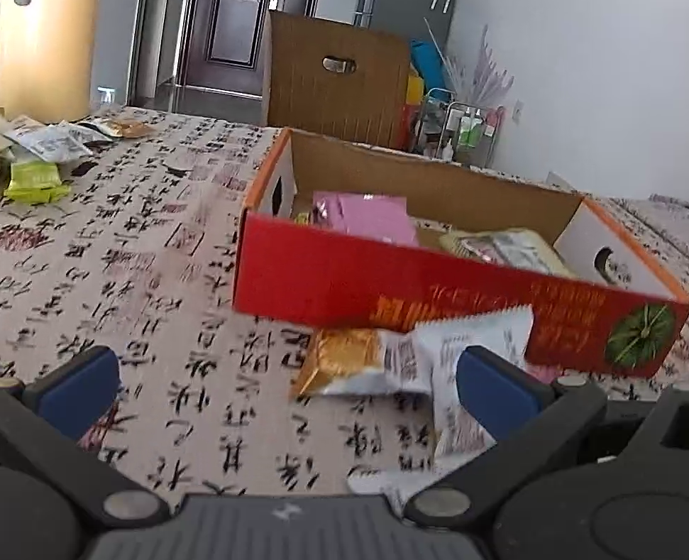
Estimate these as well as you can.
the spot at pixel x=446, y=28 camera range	2.98 m.
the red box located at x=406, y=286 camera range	0.32 m.
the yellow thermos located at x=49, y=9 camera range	0.51 m.
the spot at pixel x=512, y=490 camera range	0.07 m.
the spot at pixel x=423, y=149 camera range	2.44 m.
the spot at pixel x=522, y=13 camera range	2.03 m.
